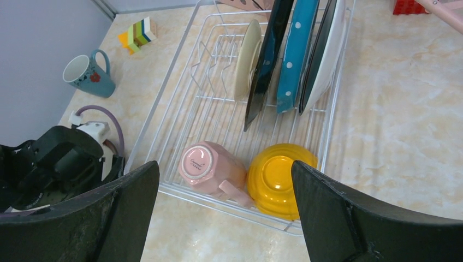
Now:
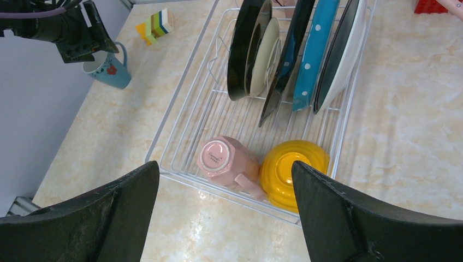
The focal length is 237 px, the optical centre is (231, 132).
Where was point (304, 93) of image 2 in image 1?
[287, 93]
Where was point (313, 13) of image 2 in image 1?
[291, 14]
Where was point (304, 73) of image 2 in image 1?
[287, 72]
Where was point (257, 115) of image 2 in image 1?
[243, 119]
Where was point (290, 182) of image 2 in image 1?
[279, 186]
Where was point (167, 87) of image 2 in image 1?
[151, 95]
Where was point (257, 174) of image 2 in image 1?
[243, 181]
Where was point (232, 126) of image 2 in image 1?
[217, 133]
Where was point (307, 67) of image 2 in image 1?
[289, 66]
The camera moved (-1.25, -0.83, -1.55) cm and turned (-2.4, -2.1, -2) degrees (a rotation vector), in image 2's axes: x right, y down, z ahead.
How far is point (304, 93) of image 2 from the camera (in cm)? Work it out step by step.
Same point in image 1: (287, 93)
Lens distortion: small
With the camera's turn undone = (287, 93) rotated by (2.4, 2.1, 2) degrees = (298, 84)
Shift in y = 84 - 93 = -9 px, too small to triangulate
Estimated depth: about 33.7 cm
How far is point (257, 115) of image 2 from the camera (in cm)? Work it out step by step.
Same point in image 1: (243, 119)
Lens distortion: small
With the camera's turn undone = (243, 119) rotated by (2.4, 2.1, 2) degrees = (252, 110)
Shift in x = 252 - 257 = -5 px, too small to triangulate
Estimated depth: about 49.9 cm
